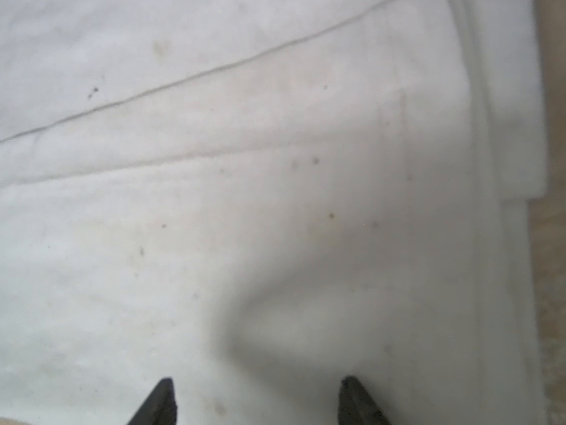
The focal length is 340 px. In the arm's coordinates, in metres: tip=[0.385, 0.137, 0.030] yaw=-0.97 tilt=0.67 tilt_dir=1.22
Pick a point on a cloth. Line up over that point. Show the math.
Cloth: pixel (249, 227)
Going straight down, the gripper lands at: (271, 388)
Gap right in the image: about -0.006 m
Gap up in the image: about 0.048 m
Image right, in the arm's axes = (cos(yaw), sin(yaw)) = (cos(-0.97), sin(-0.97)) = (0.565, -0.825)
Image up, in the arm's axes = (-sin(yaw), cos(yaw)) = (0.825, 0.565)
Move = gap right * image right + gap up * image up = -0.006 * (0.565, -0.825) + 0.048 * (0.825, 0.565) = (0.036, 0.032) m
Goal = tip + move = (0.385, 0.137) + (0.036, 0.032) = (0.421, 0.169) m
Distance to move = sqrt(0.036^2 + 0.032^2) = 0.048 m
Already lined up (within 0.02 m)? 0.048 >= 0.02, so no
